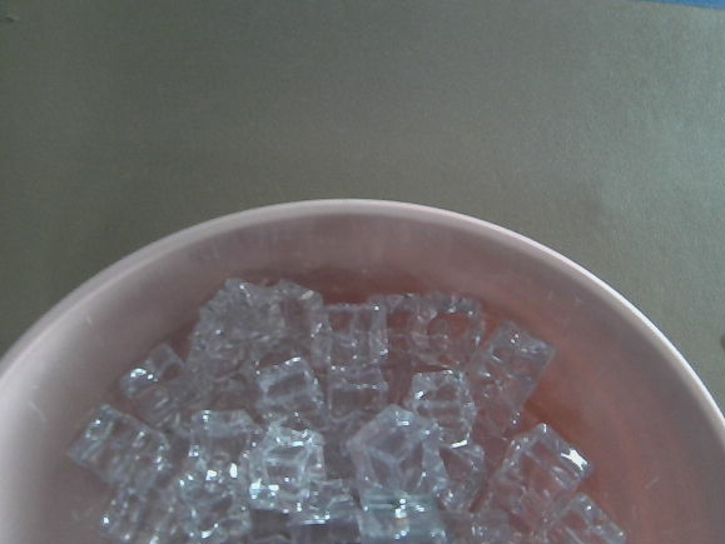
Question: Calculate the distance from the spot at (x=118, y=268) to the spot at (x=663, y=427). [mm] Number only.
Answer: 142

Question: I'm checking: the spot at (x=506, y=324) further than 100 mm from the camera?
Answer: Yes

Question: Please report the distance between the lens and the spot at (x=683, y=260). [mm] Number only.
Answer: 241

